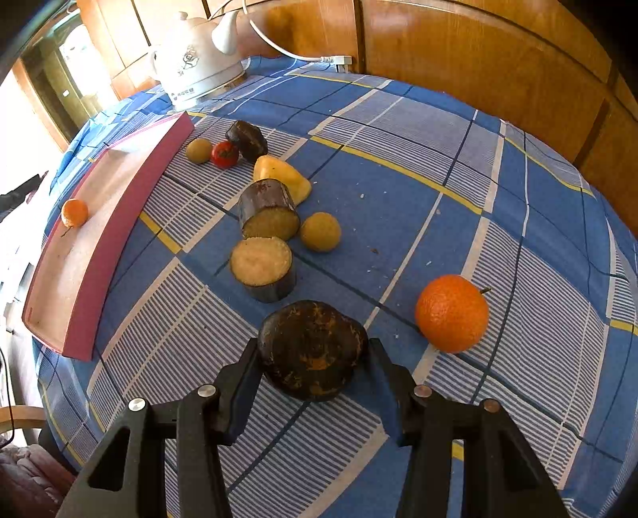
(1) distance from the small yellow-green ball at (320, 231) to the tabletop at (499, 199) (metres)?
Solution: Around 0.158 metres.
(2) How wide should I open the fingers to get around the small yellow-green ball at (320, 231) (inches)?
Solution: Around 0.9 inches.
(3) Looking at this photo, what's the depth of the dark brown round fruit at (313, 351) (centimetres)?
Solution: Around 10.3 centimetres.
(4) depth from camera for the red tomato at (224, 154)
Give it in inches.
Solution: Around 7.2 inches.
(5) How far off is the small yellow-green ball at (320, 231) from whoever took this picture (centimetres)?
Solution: Around 13.8 centimetres.
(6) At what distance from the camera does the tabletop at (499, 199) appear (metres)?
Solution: Around 0.155 metres.
